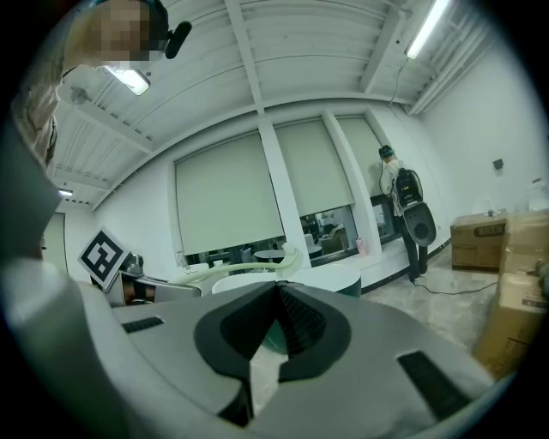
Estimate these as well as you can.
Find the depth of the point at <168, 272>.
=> Somewhere near 4.9 feet.
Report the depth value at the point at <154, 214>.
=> It's roughly 5.3 feet from the lens.
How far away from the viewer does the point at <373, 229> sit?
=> 4.3 feet, roughly.
